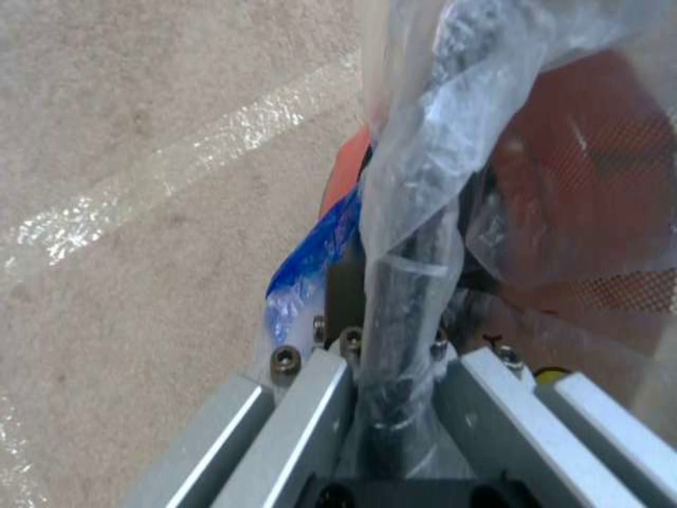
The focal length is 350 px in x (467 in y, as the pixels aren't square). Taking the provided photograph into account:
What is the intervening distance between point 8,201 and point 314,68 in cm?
35.0

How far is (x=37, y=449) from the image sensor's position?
1.087ft

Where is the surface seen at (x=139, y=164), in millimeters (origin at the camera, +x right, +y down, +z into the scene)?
(-223, -72, 379)

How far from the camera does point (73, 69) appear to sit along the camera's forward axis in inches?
14.43

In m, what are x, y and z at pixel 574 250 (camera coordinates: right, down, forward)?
(0.126, 0.000, 0.184)

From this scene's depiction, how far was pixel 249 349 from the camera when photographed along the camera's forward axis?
1.302ft

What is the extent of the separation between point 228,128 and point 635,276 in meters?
0.39

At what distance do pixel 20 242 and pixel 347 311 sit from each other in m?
0.39

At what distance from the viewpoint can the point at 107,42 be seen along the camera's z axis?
0.38 m

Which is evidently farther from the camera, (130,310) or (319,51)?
(319,51)

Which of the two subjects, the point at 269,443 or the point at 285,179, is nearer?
the point at 269,443

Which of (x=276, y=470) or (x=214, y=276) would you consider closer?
(x=276, y=470)

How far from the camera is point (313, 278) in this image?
6.23 inches

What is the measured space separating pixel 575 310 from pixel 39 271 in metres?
0.46

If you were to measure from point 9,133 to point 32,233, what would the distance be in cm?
8.0

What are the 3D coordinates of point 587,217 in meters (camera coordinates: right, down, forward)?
(0.126, -0.012, 0.175)

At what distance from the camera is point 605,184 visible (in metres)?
0.16

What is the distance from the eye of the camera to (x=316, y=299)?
0.15m

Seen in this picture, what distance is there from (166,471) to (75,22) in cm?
45.2

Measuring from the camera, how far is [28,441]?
0.33 metres

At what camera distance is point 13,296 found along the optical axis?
1.101ft
